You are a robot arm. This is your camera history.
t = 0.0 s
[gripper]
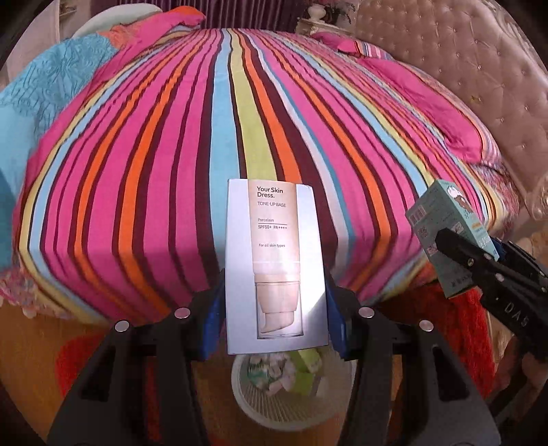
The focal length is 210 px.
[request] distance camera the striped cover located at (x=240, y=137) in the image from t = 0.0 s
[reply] 238mm
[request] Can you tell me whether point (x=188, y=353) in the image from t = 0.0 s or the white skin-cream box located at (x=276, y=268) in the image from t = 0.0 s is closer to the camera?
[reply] Point (x=188, y=353) in the image from t = 0.0 s
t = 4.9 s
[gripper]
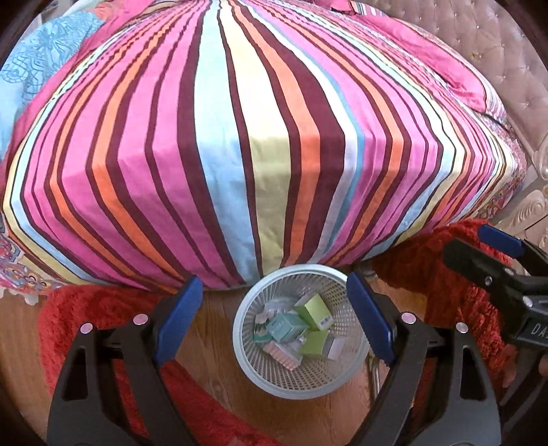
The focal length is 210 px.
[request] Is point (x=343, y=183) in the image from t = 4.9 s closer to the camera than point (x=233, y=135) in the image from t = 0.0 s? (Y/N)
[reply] Y
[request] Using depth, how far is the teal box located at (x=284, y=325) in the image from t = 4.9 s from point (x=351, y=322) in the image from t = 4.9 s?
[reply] 138mm
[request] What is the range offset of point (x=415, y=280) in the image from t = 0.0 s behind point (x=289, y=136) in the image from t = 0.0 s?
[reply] 93mm
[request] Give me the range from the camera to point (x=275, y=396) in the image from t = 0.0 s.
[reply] 395mm
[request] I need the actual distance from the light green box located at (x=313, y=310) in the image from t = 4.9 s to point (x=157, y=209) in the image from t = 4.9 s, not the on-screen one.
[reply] 386mm
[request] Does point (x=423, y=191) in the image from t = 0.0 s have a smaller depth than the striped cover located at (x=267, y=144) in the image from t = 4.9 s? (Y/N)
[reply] N
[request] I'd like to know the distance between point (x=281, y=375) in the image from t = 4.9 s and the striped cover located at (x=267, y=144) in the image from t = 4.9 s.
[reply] 413mm
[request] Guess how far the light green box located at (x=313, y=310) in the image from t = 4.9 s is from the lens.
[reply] 430mm
